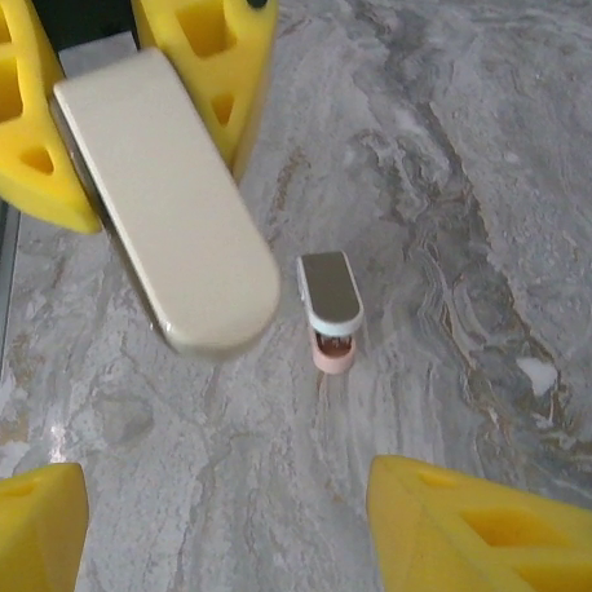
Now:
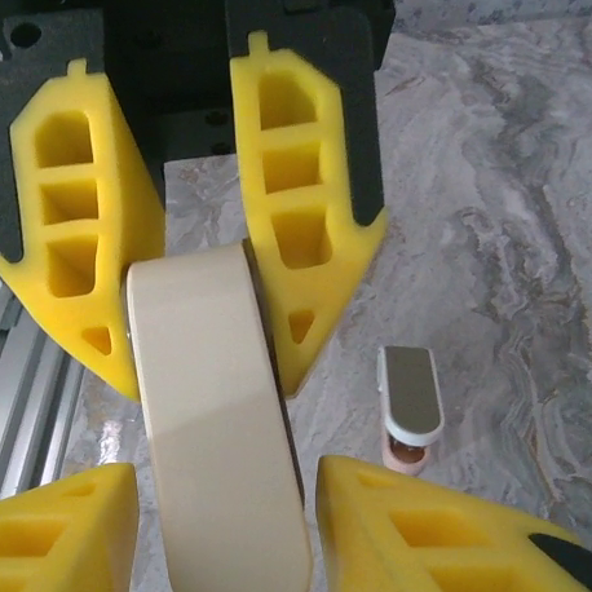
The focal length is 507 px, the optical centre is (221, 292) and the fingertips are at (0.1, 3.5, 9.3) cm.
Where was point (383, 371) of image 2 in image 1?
[302, 276]
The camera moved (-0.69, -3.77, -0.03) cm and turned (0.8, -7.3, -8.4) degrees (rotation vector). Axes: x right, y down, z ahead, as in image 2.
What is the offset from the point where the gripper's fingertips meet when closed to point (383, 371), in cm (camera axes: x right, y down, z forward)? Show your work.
Same point in image 1: (302, 276)
Lens distortion: small
With the camera's turn undone = (302, 276) rotated by (-0.8, 7.3, 8.4) degrees = (371, 300)
Parallax in y = 300 − 371 = -71 px
Pixels from centre = 300 − 292 = 8 px
Depth = (focal length × move down − pixels from centre × move ahead) ÷ parallax = (507 × (-3.77) − 8 × (-0.03)) ÷ (-71) = (-1911.39 − (-0.24)) ÷ (-71) = -1911.15 ÷ (-71) = 26.9 cm
Right of the camera = (x − centre x) × depth ÷ focal length = (383 − 221) × 26.9 ÷ 507 = 8.6 cm
Down from the camera = (y − centre y) × depth ÷ focal length = (371 − 292) × 26.9 ÷ 507 = 4.2 cm
Offset = (right, down, depth) − fingertips = (8.6, 4.2, 26.9) − (0.1, 3.5, 9.3) = (8.5, 0.7, 17.6) cm
Would the fingertips close on that exact spot? no
